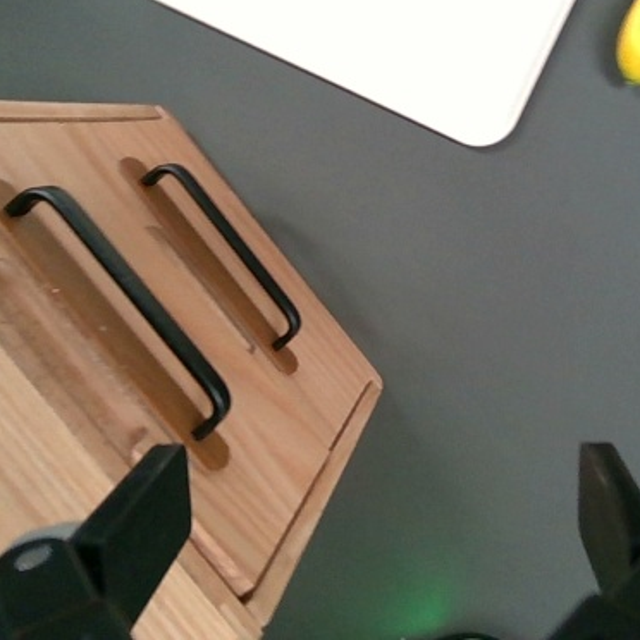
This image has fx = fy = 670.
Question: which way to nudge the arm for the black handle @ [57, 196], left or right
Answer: left

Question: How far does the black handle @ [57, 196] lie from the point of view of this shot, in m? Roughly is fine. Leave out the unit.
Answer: 0.36

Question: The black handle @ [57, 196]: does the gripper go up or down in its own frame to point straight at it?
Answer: up

